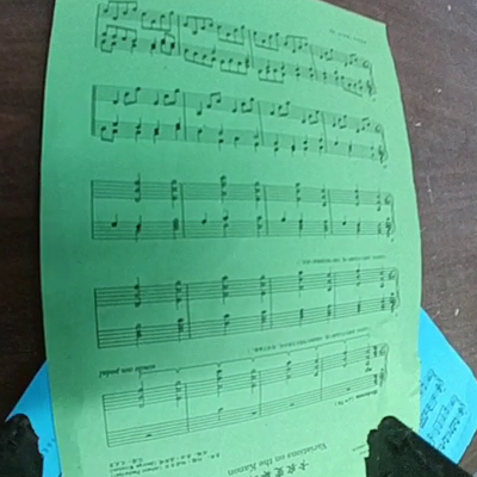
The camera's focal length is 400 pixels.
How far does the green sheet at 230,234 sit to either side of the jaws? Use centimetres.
right 1.2 cm
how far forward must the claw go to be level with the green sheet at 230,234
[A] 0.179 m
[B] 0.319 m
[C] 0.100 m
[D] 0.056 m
C
